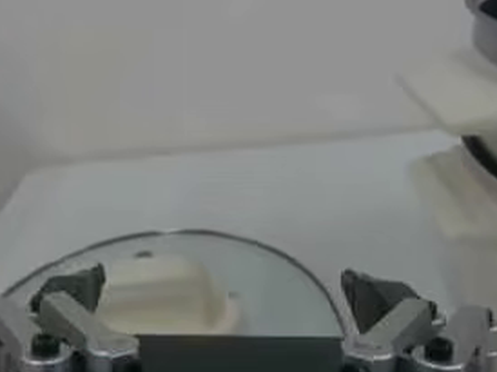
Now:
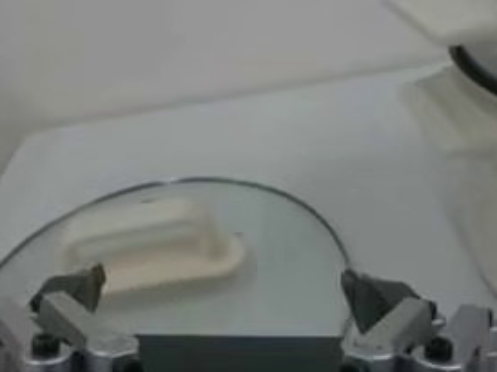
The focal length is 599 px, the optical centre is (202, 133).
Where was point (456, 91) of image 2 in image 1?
[465, 174]
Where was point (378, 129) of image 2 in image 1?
[383, 193]
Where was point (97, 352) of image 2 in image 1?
on the gripper
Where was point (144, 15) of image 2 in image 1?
[156, 60]
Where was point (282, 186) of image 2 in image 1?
[282, 245]
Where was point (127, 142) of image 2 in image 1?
[130, 186]
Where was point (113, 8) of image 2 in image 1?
[126, 51]
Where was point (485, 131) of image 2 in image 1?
[491, 220]
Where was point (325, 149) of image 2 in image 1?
[328, 210]
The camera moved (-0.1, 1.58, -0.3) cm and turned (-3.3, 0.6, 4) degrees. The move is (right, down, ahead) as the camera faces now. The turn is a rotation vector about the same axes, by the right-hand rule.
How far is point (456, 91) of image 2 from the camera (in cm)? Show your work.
Match in image 1: (465, 174)
Lens distortion: small
Without the rotation = (465, 174) rotated by (3.3, -0.6, -4) degrees = (458, 121)
Disparity in y = 121 − 91 = 30 px
Pixels from centre = 121 − 133 = -12 px
Depth = (focal length × move down − pixels from centre × move ahead) / disparity = (599 × 1.58 − (-12) × (-0.3)) / 30 = (946.42 − 3.6) / 30 = 942.82 / 30 = 31.4 cm
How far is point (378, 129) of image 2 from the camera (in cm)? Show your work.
Match in image 1: (383, 193)
Lens distortion: small
Without the rotation = (383, 193) rotated by (3.3, -0.6, -4) degrees = (378, 146)
Disparity in y = 146 − 129 = 17 px
Pixels from centre = 146 − 133 = 13 px
Depth = (focal length × move down − pixels from centre × move ahead) / disparity = (599 × 1.58 − 13 × (-0.3)) / 17 = (946.42 − (-3.9)) / 17 = 950.32 / 17 = 55.9 cm
